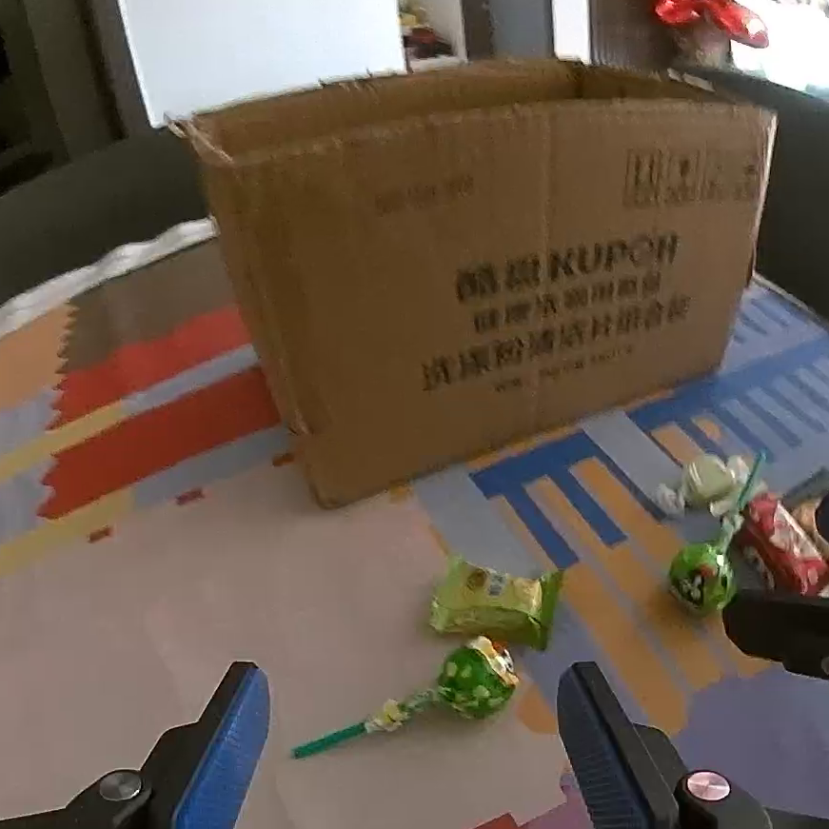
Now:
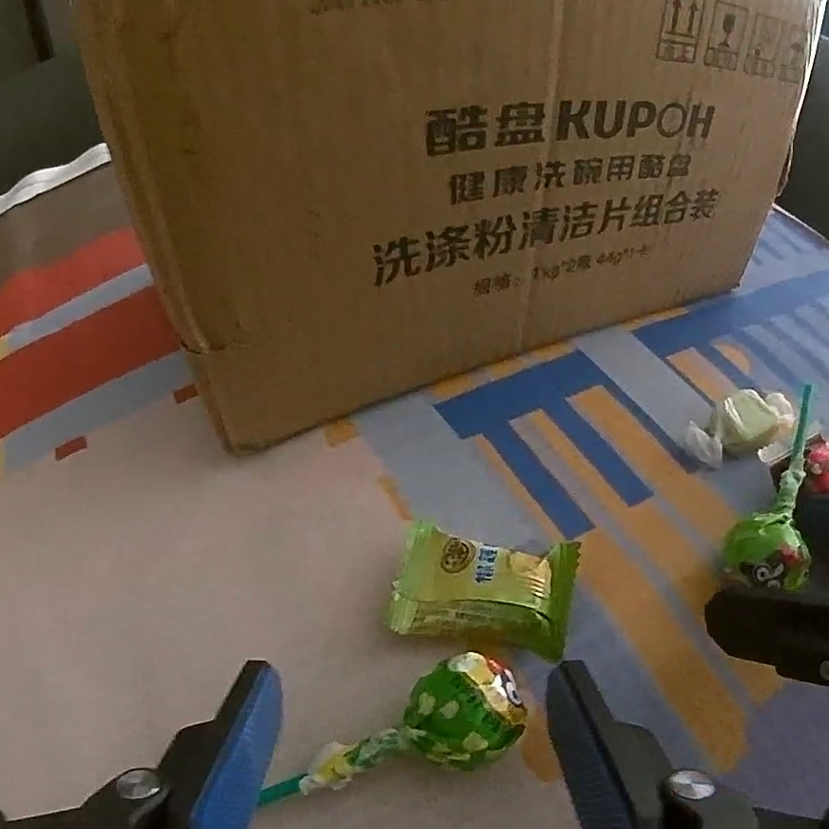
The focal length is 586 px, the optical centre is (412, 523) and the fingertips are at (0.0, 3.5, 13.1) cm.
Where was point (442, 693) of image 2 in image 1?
[462, 662]
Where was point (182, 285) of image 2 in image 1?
[293, 393]
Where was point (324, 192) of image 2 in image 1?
[388, 332]
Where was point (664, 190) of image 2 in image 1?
[641, 304]
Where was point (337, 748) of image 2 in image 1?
[391, 702]
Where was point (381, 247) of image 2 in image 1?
[427, 365]
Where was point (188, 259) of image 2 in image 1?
[297, 376]
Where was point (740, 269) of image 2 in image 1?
[719, 353]
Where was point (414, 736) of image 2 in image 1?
[443, 691]
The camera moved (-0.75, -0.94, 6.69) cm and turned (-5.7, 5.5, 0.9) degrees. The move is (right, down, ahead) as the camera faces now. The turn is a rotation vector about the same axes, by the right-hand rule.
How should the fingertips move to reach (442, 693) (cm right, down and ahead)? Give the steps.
In image 1: (462, 662)
Lens distortion: small
Without the rotation = (462, 662) rotated by (5.7, -5.5, -0.9) degrees = (407, 601)
Disparity in y = 601 - 693 = -92 px
Pixels from centre = 601 - 523 = 78 px
Depth = (focal length * move down - pixels from centre * move ahead) / disparity = (586 * (-0.94) - 78 * 6.69) / (-92) = (-550.84 - 521.82) / (-92) = -1072.66 / (-92) = 11.7 cm
Right of the camera = (x - centre x) * depth / focal length = (442 - 412) * 11.7 / 586 = 0.6 cm
Down from the camera = (y - centre y) * depth / focal length = (693 - 523) * 11.7 / 586 = 3.4 cm
From the fingertips = (right, down, depth) - fingertips = (0.6, 3.4, 11.7) - (0.0, 3.5, 13.1) = (0.6, -0.1, -1.4) cm
Between the fingers? yes
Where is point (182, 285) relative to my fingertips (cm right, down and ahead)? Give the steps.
In image 1: (293, 393)
Lens distortion: too large to triangulate
Depth by eye ≈ 11.9 cm
Right of the camera ≈ -5.3 cm
Down from the camera ≈ -5.5 cm
From the fingertips = (right, down, depth) - fingertips = (-5.3, -5.5, 11.9) - (0.0, 3.5, 13.1) = (-5.3, -9.0, -1.2) cm
Between the fingers? no
